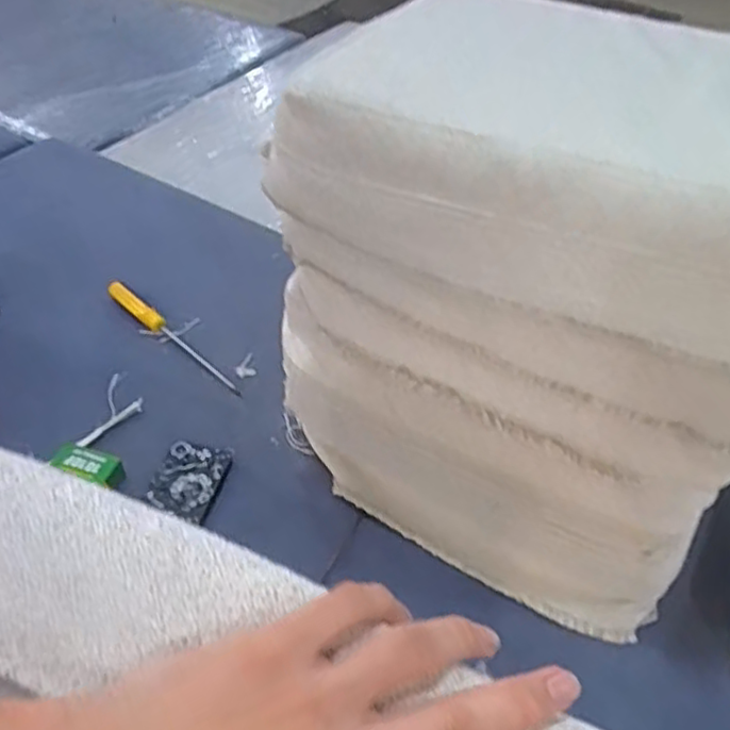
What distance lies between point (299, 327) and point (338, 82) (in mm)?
320

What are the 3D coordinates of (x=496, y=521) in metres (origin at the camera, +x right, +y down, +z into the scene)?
(0.139, 0.166, 0.760)

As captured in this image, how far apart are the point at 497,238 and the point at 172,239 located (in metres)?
0.81

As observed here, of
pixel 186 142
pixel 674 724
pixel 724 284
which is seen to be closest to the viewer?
pixel 724 284

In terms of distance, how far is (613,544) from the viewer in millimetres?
721

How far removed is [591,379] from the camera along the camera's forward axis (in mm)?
593

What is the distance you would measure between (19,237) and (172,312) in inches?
12.81

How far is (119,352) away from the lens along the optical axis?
1.03 m

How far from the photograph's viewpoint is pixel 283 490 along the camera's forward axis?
0.88m

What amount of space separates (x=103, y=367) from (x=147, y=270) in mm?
186

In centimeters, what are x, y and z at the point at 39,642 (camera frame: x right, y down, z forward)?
(-12.8, 10.9, 28.2)

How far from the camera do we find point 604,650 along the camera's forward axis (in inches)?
29.32

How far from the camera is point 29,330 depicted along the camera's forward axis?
3.508 feet

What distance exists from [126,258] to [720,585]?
37.45 inches

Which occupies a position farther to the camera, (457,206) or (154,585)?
(457,206)

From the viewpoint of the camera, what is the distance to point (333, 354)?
0.75 meters

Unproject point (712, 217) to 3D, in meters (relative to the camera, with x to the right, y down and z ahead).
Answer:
(0.221, -0.094, 0.456)

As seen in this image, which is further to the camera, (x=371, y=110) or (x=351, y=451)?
(x=351, y=451)

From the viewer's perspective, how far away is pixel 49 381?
3.390 feet

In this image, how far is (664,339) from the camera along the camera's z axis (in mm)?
497

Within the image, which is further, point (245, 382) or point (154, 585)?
point (245, 382)

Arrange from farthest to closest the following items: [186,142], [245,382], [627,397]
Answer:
[186,142] → [245,382] → [627,397]

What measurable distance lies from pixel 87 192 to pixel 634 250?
42.22 inches
